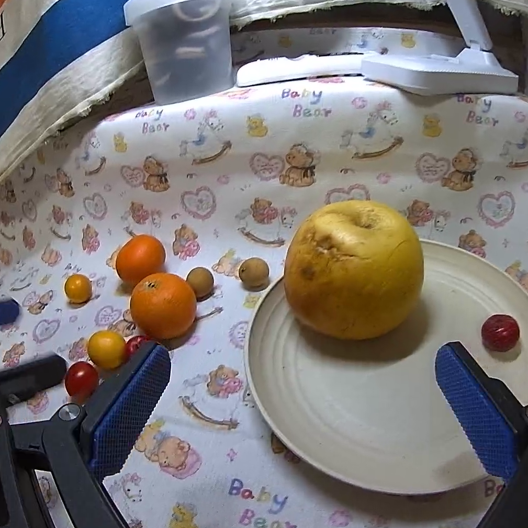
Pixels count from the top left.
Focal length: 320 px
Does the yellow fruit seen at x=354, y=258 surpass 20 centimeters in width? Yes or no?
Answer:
no
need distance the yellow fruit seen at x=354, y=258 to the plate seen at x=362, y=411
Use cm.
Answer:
8.5
